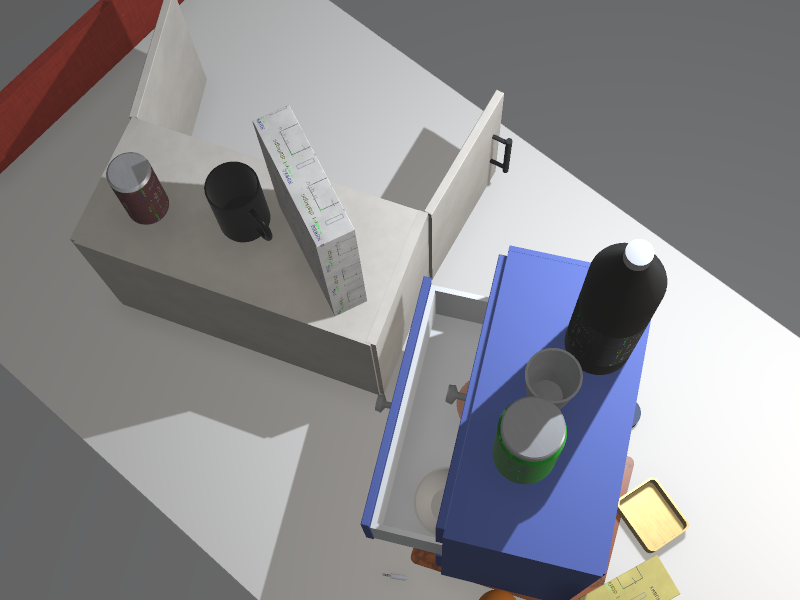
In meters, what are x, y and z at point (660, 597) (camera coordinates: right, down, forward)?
(0.349, 0.398, 1.456)

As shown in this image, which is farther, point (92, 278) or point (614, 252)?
point (92, 278)

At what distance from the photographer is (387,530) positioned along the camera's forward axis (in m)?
1.53

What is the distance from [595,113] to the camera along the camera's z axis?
2.88m

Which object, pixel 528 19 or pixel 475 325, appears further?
pixel 528 19

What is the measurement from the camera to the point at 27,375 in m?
1.90

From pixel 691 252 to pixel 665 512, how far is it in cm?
110.2

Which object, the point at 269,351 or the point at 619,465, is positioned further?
the point at 269,351

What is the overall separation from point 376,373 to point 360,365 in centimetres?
3.8

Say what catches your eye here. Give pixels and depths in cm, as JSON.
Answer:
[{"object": "can", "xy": [137, 188], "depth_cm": 157.0}, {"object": "bottle", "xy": [615, 306], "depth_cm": 118.6}]

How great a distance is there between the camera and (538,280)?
145.7 centimetres

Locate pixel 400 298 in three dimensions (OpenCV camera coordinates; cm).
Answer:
(0.1, -0.2, 168.6)

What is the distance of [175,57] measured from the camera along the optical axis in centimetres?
188.7

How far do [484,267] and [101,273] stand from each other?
66.1cm

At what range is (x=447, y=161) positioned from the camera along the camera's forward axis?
6.619 feet

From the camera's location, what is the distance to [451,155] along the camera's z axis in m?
2.02

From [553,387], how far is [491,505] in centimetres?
17.2

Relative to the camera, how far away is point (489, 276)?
1937 mm
